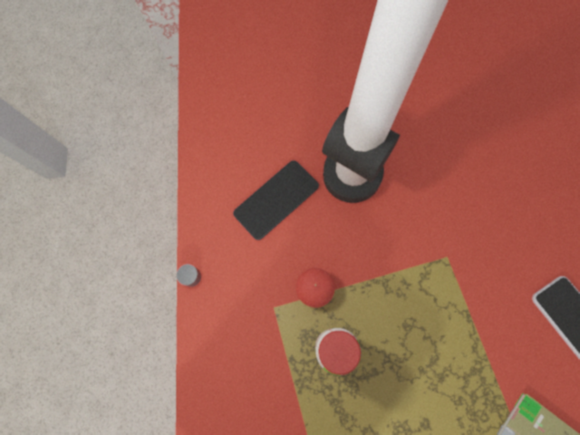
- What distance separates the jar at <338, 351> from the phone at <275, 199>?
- 11.6 inches
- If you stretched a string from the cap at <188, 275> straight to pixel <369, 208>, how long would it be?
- 13.0 inches
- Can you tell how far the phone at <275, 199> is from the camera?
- 27.9 inches
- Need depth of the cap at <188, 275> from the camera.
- 25.8 inches
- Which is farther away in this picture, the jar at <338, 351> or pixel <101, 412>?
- pixel <101, 412>
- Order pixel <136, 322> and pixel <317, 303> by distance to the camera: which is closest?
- pixel <317, 303>
